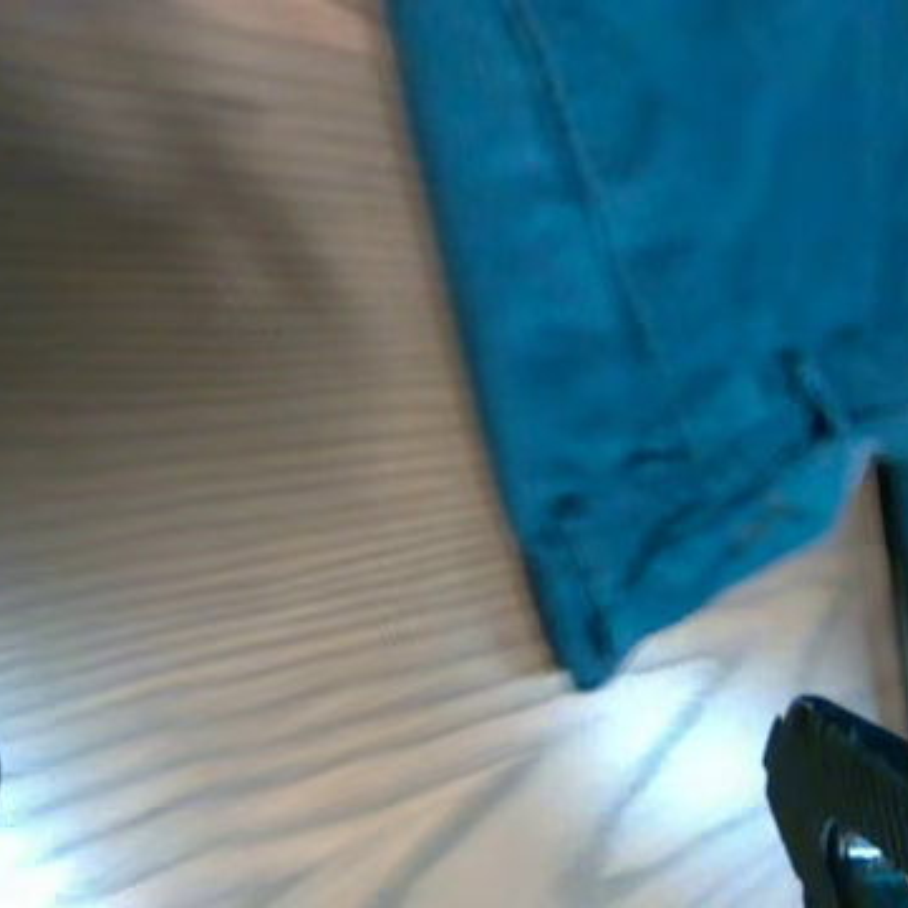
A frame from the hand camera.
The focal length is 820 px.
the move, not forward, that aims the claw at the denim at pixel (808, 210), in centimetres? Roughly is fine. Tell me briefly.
Slide 15 centimeters to the right and 2 centimeters up.

